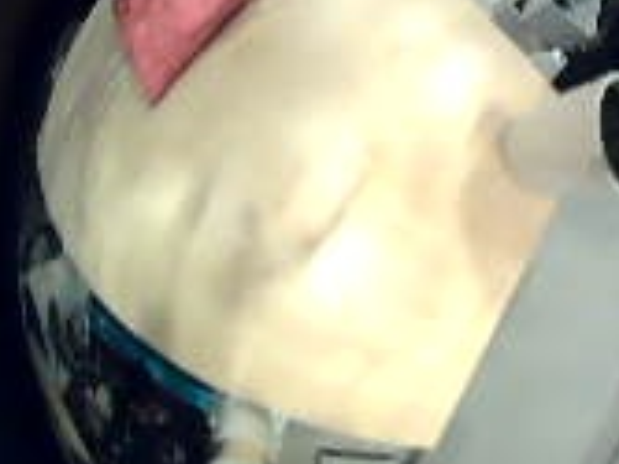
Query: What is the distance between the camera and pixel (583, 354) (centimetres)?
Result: 48.7 cm
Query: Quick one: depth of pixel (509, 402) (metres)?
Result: 0.716 m
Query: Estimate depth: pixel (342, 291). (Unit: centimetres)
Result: 43.3 cm
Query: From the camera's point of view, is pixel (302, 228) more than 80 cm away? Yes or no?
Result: no
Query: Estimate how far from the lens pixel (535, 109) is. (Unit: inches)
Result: 12.3 in
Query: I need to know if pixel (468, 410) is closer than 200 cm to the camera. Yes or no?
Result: yes
